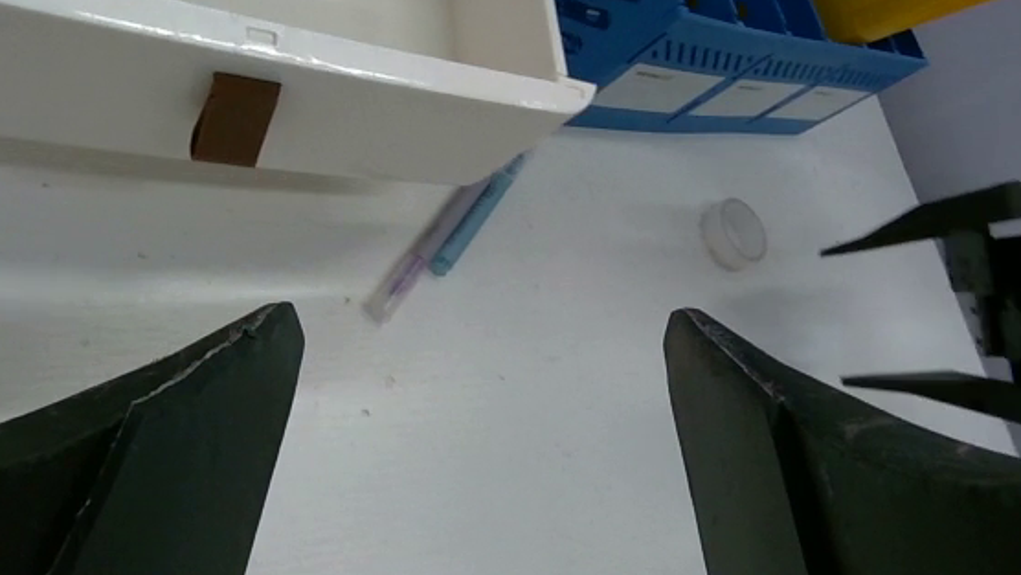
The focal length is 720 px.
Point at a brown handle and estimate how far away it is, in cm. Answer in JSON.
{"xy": [235, 122], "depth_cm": 22.5}
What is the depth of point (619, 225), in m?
0.491
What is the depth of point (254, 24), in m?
0.212
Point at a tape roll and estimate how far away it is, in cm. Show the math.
Pixel: (735, 232)
Edges: (717, 202), (749, 266)
Apparent size = sqrt((749 - 717)**2 + (266 - 202)**2) = 72 px
Actual size ~ 5.3 cm
Distance = focal length * actual size / apparent size = 720 * 5.3 / 72 = 53.0 cm
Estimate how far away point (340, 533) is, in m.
0.315
